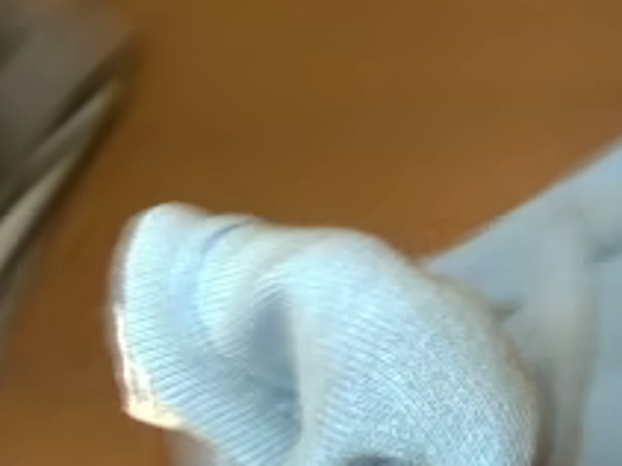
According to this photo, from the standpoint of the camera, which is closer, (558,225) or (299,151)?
(558,225)

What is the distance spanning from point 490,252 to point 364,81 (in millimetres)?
142

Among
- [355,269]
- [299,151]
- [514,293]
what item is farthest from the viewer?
[299,151]

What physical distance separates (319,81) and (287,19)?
0.058m

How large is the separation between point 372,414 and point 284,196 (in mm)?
467

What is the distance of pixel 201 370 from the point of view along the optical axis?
4.88 inches

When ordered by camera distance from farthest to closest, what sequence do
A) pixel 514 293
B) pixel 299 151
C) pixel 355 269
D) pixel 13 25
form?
pixel 13 25
pixel 299 151
pixel 514 293
pixel 355 269

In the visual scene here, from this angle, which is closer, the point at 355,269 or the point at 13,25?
the point at 355,269

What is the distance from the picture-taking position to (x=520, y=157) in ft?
1.629

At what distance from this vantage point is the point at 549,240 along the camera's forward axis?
47.0 cm

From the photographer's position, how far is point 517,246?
47.8cm

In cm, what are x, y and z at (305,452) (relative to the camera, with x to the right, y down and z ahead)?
(0.0, 2.4, 11.0)

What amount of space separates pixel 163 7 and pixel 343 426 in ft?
1.981

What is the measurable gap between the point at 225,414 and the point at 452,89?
1.417 ft

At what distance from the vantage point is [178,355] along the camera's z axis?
0.411 ft

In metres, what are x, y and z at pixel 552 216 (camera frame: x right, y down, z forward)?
(0.123, -0.008, 0.475)

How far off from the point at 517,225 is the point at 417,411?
1.325ft

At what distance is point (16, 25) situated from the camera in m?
0.633

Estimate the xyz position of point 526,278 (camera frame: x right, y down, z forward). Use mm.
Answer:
(108, 23, 468)

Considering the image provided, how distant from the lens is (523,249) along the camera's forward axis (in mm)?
475

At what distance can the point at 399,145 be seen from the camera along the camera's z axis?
53.5cm

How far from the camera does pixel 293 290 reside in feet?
0.360

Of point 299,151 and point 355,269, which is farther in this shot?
point 299,151
